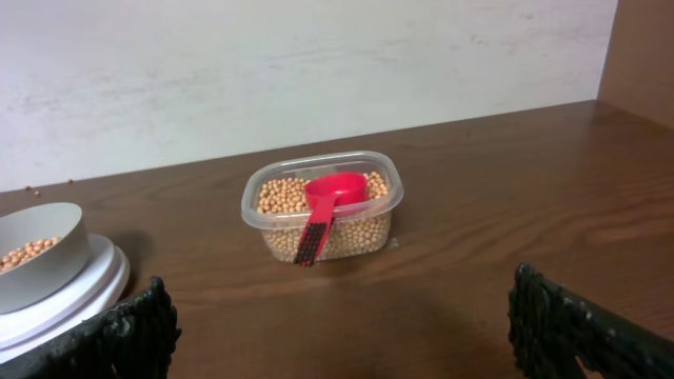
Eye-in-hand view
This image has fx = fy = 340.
TCP to the scale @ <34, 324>, side/vertical/depth components? Measure in m. Round it.
left: 0.25, down: 0.15, forward: 0.14
Should the TCP slide left or right to align with the bowl @ <50, 220>?
left
Report the distance the bowl @ <50, 220> lies ahead of the fingertips along the gripper's heading. Measure in m. Round it. Number only.
0.24
